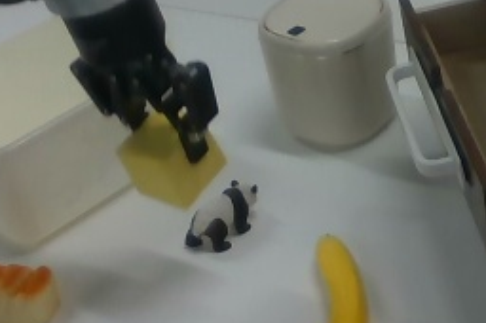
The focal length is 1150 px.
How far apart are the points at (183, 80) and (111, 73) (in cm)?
7.6
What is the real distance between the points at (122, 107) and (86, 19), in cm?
10.7
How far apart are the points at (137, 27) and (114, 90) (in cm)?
8.6
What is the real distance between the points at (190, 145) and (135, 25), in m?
0.129
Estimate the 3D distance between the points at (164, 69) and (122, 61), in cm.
3.6
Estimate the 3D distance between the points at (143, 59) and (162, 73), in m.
0.019
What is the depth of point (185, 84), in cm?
93.5
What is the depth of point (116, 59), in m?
0.927
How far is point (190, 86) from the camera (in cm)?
93.6
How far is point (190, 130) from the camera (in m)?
0.985
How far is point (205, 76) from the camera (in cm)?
95.2
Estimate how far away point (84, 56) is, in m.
0.937
